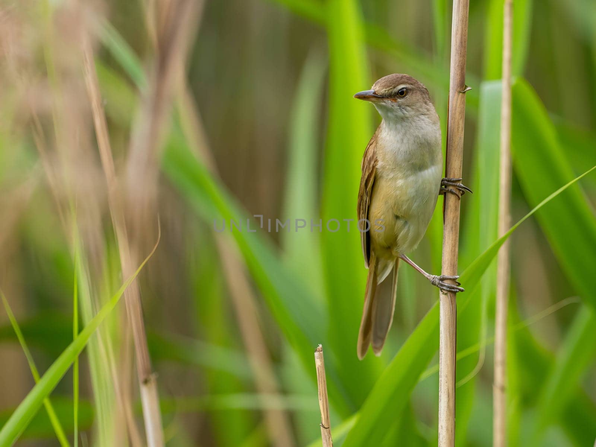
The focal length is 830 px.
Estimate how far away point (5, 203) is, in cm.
51.0
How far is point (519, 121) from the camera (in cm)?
46.8
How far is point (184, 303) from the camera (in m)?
0.757
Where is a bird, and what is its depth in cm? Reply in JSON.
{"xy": [399, 195], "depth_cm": 50.8}
